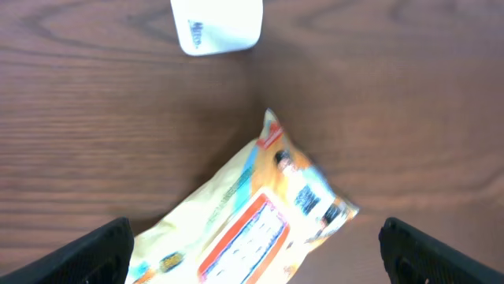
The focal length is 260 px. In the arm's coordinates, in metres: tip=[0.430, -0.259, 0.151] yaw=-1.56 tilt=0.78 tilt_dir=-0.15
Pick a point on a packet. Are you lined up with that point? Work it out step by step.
Packet: at (240, 233)
Going straight down, the gripper lands at: (228, 228)
Offset right in the picture ≈ 0.010 m
Offset up in the picture ≈ -0.003 m
Picture right, in the arm's axes = (cos(yaw), sin(yaw)) = (cos(-1.56), sin(-1.56)) = (0.011, -1.000)
Picture up, in the arm's axes = (-sin(yaw), cos(yaw)) = (1.000, 0.011)
Move = offset right * picture right + offset up * picture up = 0.010 * (0.011, -1.000) + (-0.003) * (1.000, 0.011) = (-0.003, -0.010) m
New position = tip + move = (0.430, -0.259) + (-0.003, -0.010) = (0.427, -0.269) m
Distance to move = sqrt((-0.003)^2 + (-0.010)^2) = 0.010 m
Lined up (within 0.02 m)? 0.010 < 0.02, so yes
